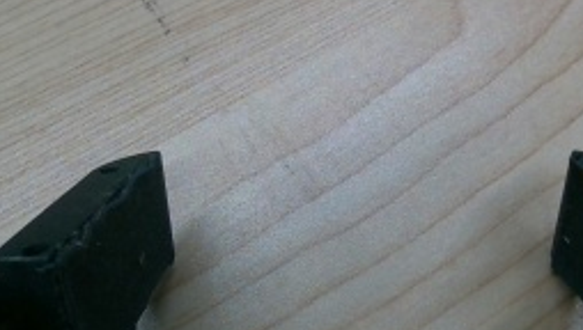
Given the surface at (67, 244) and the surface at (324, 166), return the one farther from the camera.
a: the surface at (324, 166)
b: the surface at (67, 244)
a
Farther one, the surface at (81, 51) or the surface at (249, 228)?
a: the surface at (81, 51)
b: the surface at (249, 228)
a
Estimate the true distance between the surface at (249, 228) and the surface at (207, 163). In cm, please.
1.9 cm.
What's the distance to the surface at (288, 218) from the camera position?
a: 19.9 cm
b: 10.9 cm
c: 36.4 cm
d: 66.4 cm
b
